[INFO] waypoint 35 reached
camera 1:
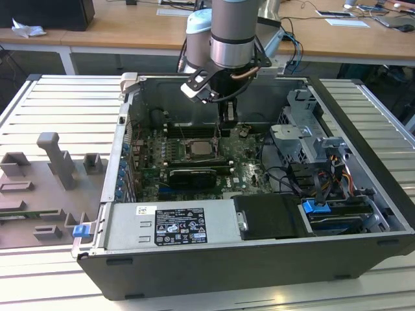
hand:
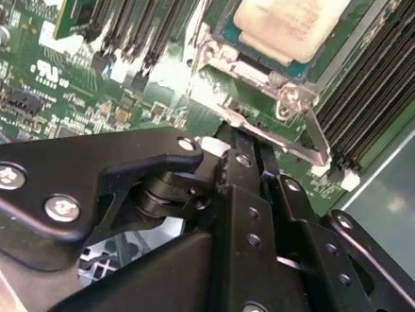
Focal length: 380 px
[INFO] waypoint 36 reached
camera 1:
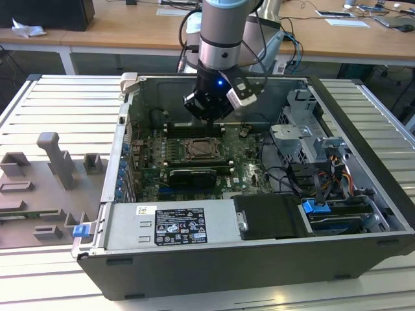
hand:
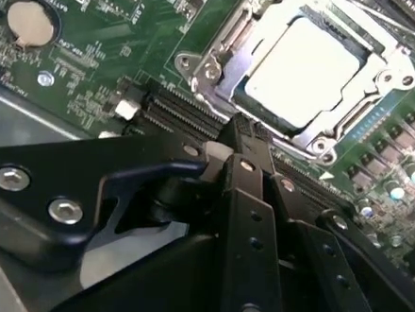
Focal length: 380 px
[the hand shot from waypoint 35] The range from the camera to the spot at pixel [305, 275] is 9 centimeters.
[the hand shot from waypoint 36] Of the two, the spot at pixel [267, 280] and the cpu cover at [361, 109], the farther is the cpu cover at [361, 109].
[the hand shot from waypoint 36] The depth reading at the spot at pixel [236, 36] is 17 centimeters.
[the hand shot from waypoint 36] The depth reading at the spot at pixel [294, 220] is 10 centimeters.
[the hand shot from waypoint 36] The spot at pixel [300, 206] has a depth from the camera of 11 centimeters.
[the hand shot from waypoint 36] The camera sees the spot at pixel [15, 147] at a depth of 8 centimeters.
